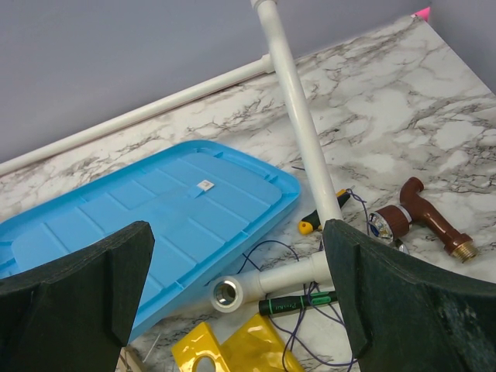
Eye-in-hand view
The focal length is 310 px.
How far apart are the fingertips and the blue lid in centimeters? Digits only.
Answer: 25.3
